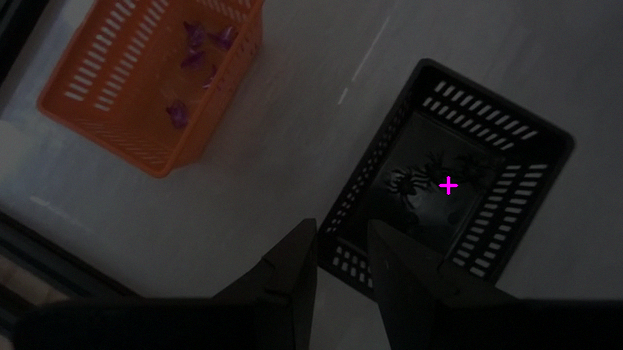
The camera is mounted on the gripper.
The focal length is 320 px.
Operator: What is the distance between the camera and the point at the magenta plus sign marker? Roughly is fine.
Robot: About 10 inches.
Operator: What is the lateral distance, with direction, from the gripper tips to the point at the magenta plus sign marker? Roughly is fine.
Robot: Right by 4 inches.
